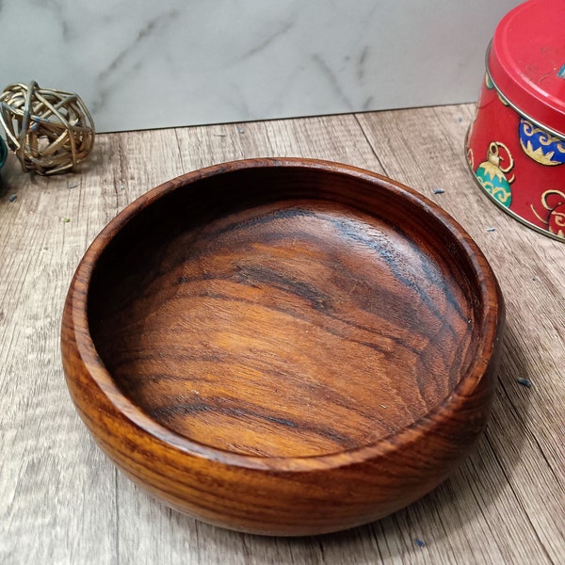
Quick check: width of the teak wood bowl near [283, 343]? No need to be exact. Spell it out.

twenty-one centimetres

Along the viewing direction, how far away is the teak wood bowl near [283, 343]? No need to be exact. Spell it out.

fifty-one centimetres

